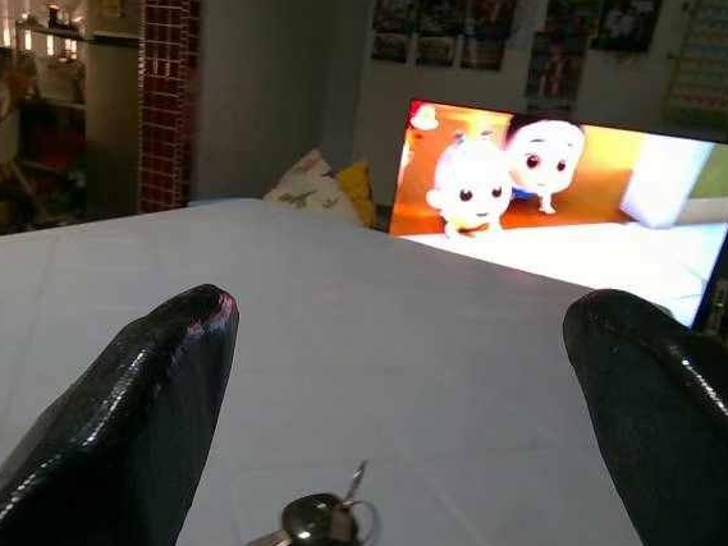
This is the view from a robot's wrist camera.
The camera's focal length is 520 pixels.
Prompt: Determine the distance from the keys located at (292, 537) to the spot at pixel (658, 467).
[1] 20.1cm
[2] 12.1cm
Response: [1]

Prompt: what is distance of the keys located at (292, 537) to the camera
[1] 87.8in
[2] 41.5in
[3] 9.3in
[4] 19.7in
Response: [3]

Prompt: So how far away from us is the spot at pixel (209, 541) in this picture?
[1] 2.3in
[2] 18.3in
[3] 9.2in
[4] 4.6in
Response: [3]

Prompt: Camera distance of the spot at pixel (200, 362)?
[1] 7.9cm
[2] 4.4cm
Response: [1]

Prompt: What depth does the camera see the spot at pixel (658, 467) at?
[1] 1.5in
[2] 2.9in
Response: [2]

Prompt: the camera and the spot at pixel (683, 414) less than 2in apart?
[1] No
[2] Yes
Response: [1]

